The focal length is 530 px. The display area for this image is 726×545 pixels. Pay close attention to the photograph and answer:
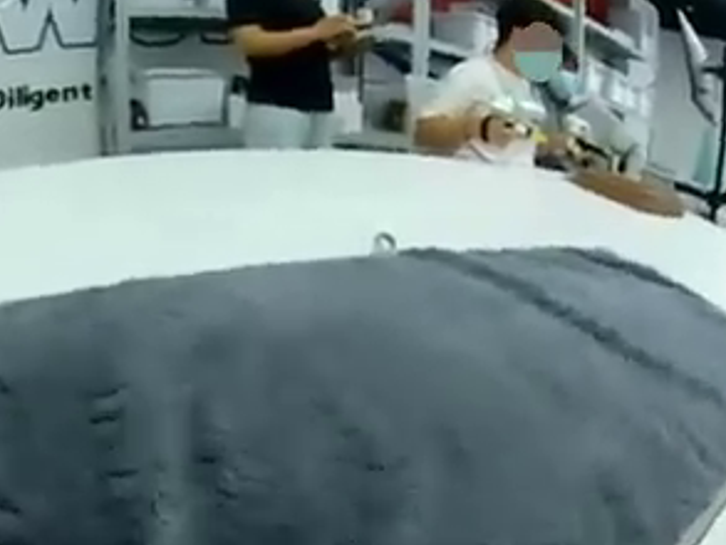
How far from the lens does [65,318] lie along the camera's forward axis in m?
0.274

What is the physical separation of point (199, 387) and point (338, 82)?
9.746 ft

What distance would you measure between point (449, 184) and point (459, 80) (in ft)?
2.770

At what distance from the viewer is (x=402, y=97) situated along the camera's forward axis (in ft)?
10.610

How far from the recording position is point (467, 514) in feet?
0.585

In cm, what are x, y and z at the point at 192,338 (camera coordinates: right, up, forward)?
(-9.2, -3.5, 27.2)

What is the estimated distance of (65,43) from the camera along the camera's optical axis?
7.129 feet

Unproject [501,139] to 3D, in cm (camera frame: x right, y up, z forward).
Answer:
(44.2, 41.2, 156.0)

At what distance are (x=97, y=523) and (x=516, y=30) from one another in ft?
6.076

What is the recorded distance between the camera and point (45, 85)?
2175 millimetres

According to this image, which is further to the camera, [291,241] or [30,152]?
[30,152]

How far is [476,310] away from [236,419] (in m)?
0.209

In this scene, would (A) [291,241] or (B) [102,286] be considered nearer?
(B) [102,286]

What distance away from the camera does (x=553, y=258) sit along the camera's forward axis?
21.52 inches

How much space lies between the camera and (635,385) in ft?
0.990

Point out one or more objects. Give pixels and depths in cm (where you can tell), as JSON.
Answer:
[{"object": "table stand shelves", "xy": [224, 3]}, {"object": "grey towel", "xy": [348, 501], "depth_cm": 17.6}]

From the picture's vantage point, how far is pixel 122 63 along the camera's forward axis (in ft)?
6.116

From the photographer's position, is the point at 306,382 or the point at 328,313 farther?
the point at 328,313
